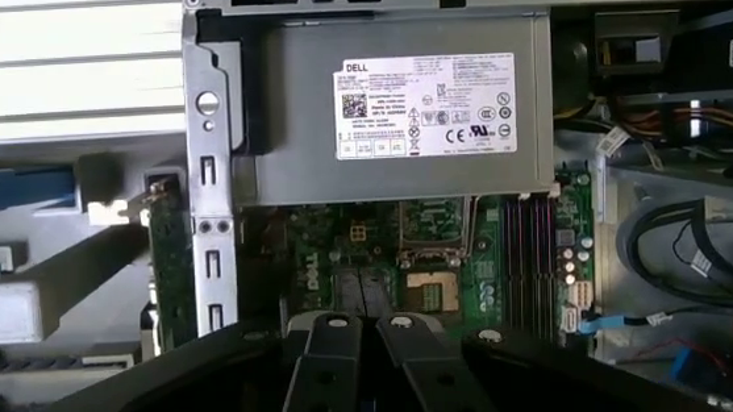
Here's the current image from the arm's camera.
Question: Compared to 3 centimeters, is the white paper label at (433, 104) wider? (yes/no)
Answer: Yes

Question: If you measured the white paper label at (433, 104) with a tape, what would you get along its longest side, in cm? Leave out the unit.
Answer: 7.7

Question: Work out how far the white paper label at (433, 104) is from the camera's viewpoint. Use cm. Leave out the unit.
Answer: 22.3

